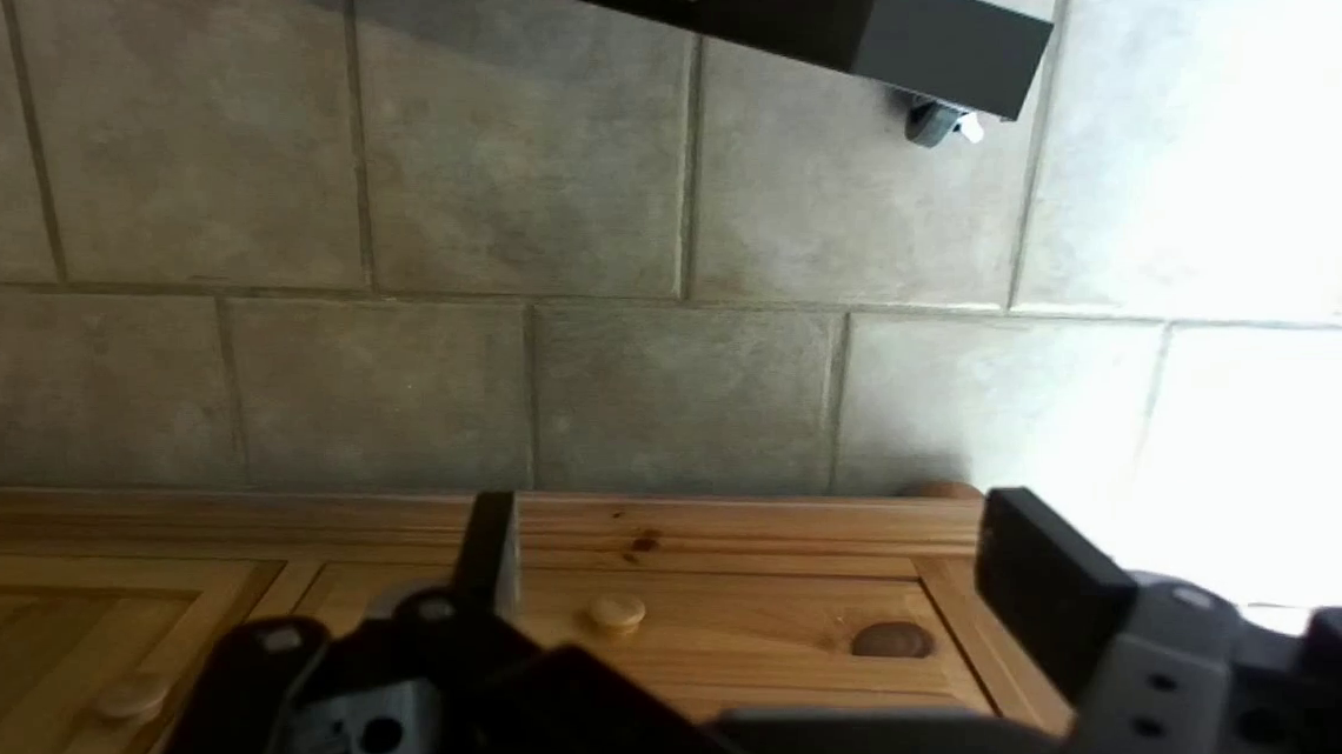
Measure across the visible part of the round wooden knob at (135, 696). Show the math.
Physical size ≈ 4.7 cm
Edge pixels: (97, 696), (166, 696)
Size in pixels = 166 - 97 = 69 px
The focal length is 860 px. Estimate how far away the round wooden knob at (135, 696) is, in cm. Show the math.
Distance = focal length × physical size / size in pixels = 860 × 4.7 / 69 = 58.6 cm
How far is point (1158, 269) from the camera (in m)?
0.811
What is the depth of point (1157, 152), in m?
0.775
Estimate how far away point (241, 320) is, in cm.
86.1
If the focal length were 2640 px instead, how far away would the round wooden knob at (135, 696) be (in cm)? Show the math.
Distance = focal length × physical size / size in pixels = 2640 × 4.7 / 69 = 179.8 cm
